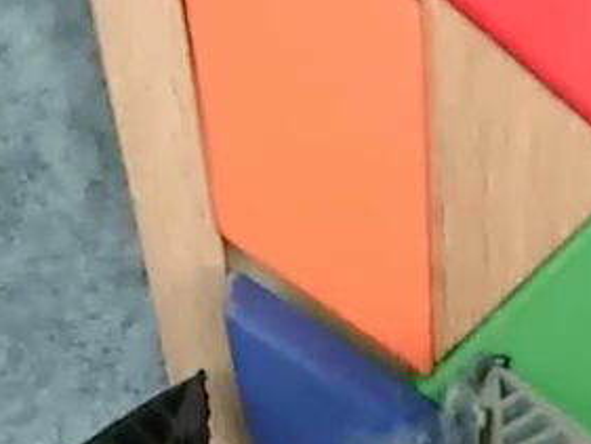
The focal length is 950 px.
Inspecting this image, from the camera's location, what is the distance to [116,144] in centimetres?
11.6

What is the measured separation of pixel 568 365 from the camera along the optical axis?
12.2 cm

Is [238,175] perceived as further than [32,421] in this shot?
No

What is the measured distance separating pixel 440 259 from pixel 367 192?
1.3 cm

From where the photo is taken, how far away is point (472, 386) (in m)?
0.120

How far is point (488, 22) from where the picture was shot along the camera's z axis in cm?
10.3

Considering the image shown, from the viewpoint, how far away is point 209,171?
0.110m

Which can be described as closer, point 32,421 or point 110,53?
point 110,53

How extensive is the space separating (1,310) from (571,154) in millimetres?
75

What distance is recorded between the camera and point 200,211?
112 mm

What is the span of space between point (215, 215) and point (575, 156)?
0.138 feet

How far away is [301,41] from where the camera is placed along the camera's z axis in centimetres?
10.4

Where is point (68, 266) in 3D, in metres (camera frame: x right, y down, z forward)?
(-0.030, 0.006, 0.123)

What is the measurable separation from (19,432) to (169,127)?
54 mm

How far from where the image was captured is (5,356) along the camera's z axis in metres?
0.128

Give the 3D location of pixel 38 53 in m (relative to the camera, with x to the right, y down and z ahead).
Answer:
(-0.030, -0.020, 0.111)

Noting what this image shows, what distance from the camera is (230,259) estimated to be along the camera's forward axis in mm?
117

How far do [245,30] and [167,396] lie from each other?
4.6cm

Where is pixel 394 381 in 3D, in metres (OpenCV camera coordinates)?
(0.013, 0.021, 0.123)
